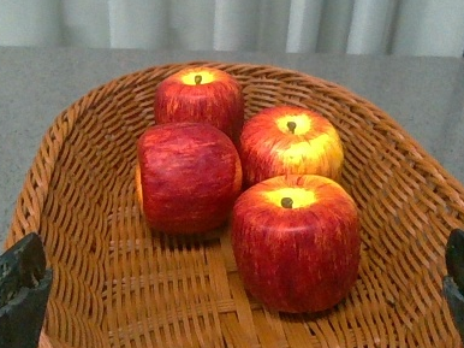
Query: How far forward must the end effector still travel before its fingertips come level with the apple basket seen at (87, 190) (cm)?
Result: 17.9 centimeters in the pointing direction.
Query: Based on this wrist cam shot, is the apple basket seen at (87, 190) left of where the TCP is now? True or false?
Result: true
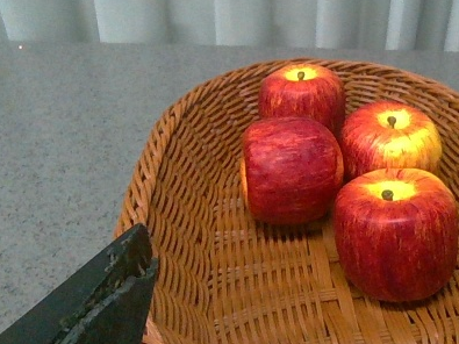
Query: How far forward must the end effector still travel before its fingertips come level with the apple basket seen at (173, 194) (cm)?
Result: 14.7 centimeters in the pointing direction.
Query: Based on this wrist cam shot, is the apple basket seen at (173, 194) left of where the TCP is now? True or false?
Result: true
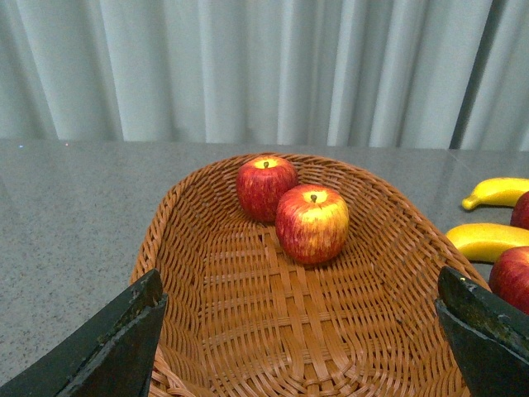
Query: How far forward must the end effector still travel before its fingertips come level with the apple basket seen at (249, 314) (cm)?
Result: 10.8 centimeters in the pointing direction.
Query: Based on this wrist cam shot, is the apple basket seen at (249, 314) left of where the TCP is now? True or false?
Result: true
